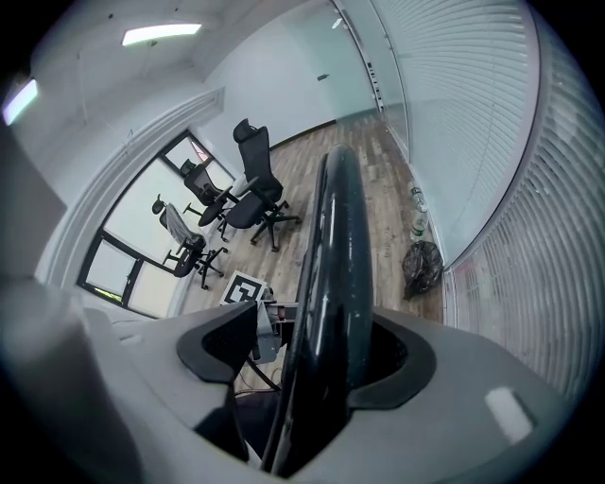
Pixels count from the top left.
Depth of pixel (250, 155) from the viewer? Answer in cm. About 118.7 centimetres.
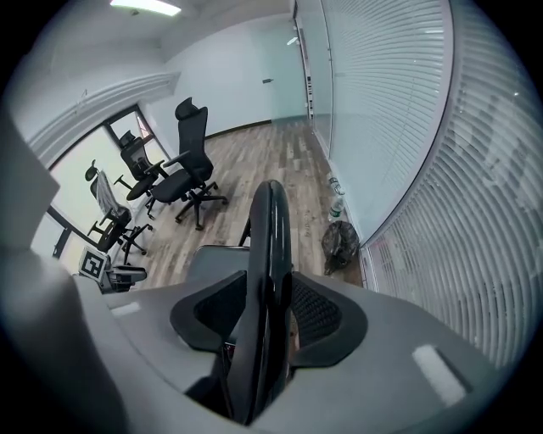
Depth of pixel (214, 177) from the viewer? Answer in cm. About 164.5 centimetres.
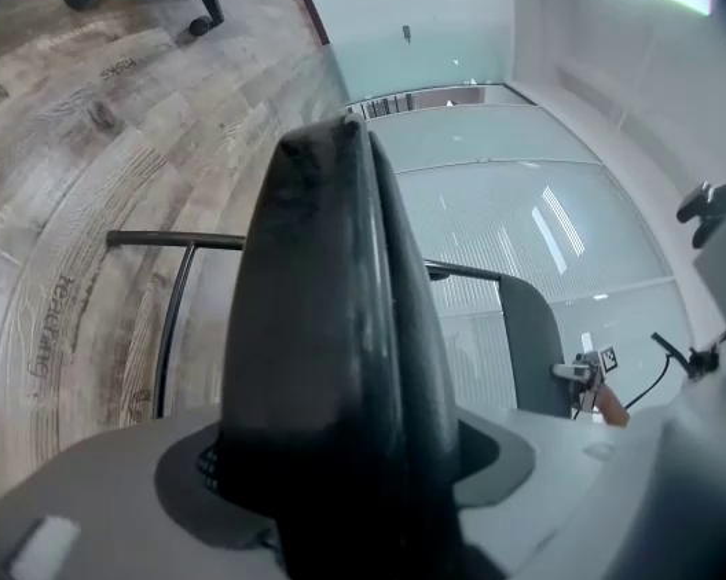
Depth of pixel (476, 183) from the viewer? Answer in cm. About 116.7 centimetres.
